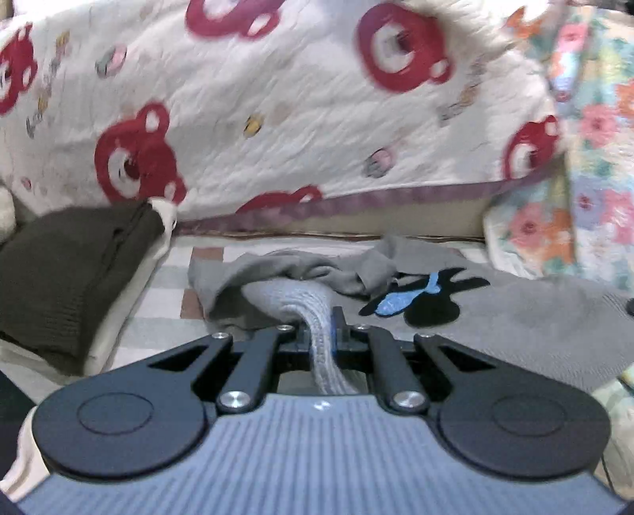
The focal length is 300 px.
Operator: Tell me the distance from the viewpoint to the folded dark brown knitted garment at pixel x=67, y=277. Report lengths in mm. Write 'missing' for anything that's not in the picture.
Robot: approximately 296 mm
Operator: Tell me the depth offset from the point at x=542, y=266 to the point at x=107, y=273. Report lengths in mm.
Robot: approximately -341 mm
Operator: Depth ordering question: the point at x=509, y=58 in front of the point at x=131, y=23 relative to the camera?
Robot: no
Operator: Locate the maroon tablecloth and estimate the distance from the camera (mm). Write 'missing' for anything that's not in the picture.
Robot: missing
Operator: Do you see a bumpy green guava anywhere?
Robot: no
